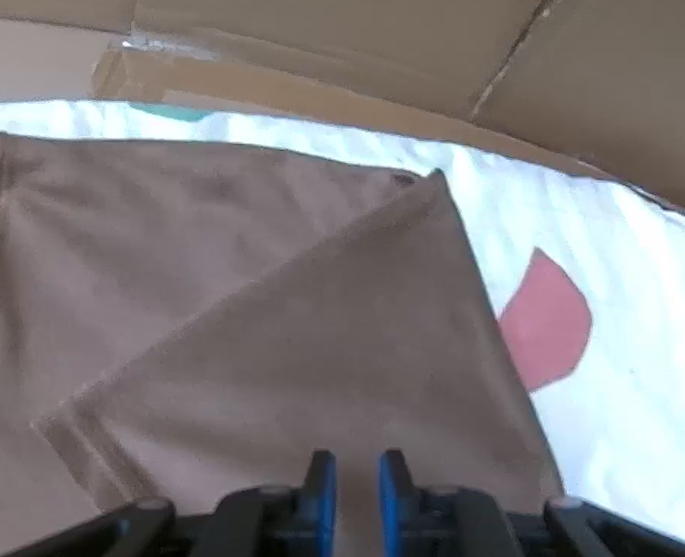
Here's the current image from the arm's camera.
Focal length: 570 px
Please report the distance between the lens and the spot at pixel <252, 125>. About 25.7 centimeters.
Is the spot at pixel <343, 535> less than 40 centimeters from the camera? Yes.
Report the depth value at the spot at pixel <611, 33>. Close to 24.8 centimeters.
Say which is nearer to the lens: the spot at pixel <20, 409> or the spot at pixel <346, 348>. The spot at pixel <20, 409> is in front.
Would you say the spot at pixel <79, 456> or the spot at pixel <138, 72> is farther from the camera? That's the spot at pixel <138, 72>.
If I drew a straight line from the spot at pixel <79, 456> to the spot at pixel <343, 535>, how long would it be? My estimate is 9.2 centimeters.
